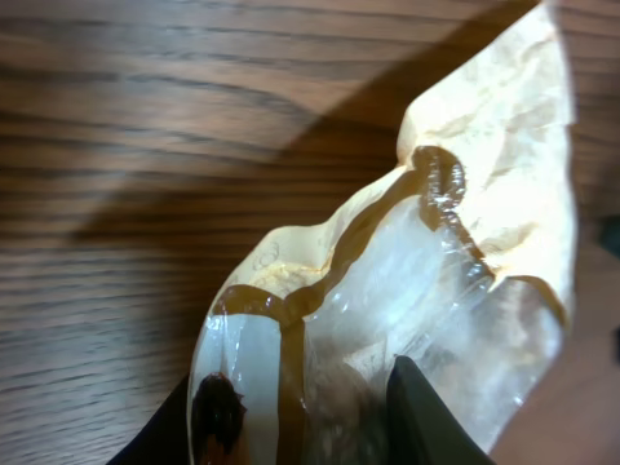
[INFO] the spot at pixel (x=615, y=399) distance from lens (metres): 0.318
[INFO] the spot at pixel (x=536, y=184) depth from viewpoint (metres): 0.150
[INFO] the spot at pixel (x=67, y=404) z-depth (metres): 0.119
[INFO] the spot at pixel (x=287, y=67) distance from viewpoint (metres): 0.121
[INFO] the spot at pixel (x=287, y=67) distance from the spot at pixel (x=120, y=39) (metres): 0.045
